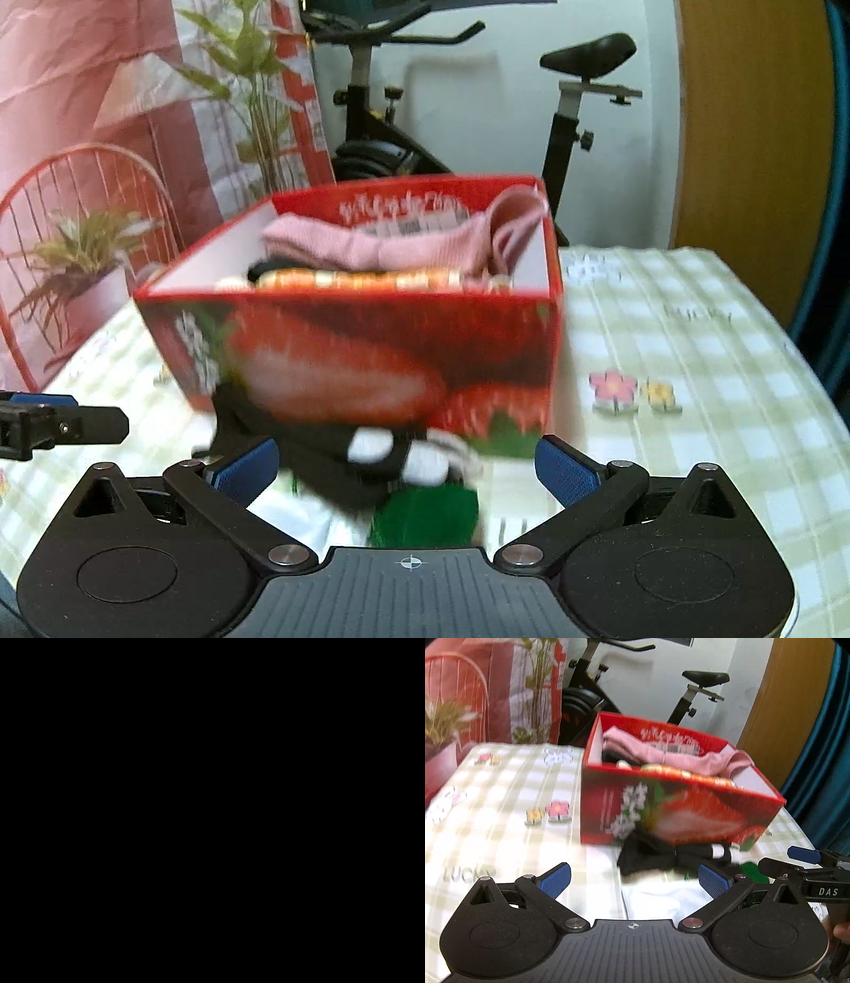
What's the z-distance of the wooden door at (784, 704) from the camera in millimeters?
525 millimeters
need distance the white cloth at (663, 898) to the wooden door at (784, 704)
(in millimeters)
842 millimeters
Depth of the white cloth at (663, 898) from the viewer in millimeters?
241 millimeters
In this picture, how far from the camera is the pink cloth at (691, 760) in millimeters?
394 millimeters
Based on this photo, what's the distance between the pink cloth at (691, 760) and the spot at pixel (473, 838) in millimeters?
430 millimeters
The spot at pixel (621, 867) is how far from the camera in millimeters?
258 millimeters
